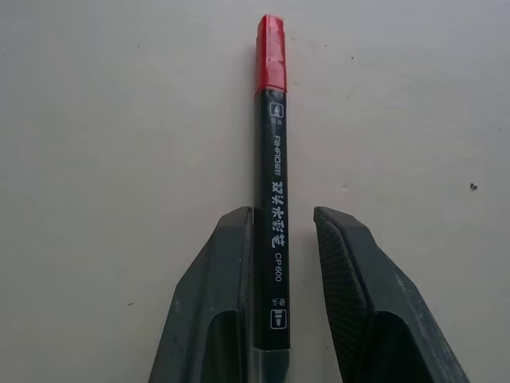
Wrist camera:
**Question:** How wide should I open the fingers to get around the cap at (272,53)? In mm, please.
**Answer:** 10 mm.

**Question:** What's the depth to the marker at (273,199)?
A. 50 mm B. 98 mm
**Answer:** B. 98 mm

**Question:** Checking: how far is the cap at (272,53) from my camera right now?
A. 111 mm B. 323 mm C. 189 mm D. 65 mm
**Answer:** A. 111 mm

